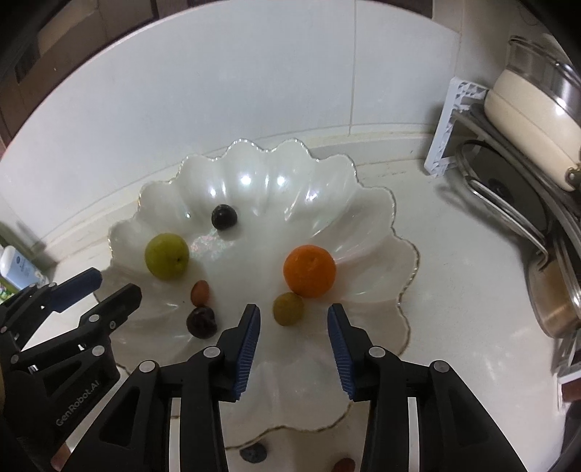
Q: is point 251,267 more distant from the lens than point 330,350
(yes/no)
A: yes
Q: Need depth of the scalloped dish located at 366,217 from the camera. Measure in millimeters. Reply in plain English.
A: The scalloped dish located at 366,217 is at a depth of 193mm.
Q: How much more distant than point 381,375 is the orange located at 309,270 in millimeters? Reply in plain English.
A: Seen from the camera, the orange located at 309,270 lies further off than point 381,375 by about 115mm.
Q: Point 162,315 vs point 177,382: how much deeper into the scene is the first in millimeters? Reply in plain English.
A: The depth gap between point 177,382 and the farther point 162,315 is 126mm.
